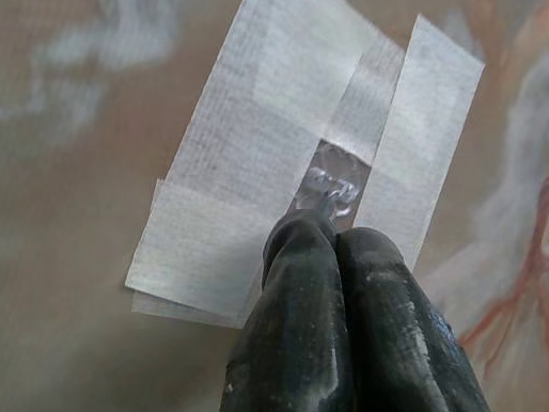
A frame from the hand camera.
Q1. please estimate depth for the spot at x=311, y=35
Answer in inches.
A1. About 4.6 in.

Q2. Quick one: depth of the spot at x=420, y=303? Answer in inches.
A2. About 2.4 in.

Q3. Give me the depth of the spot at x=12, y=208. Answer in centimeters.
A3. About 9.4 cm.

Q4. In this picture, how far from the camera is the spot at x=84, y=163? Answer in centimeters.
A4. About 9.9 cm.

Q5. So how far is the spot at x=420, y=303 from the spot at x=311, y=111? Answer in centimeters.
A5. About 7.3 cm.

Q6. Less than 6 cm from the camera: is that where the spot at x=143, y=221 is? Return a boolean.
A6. False

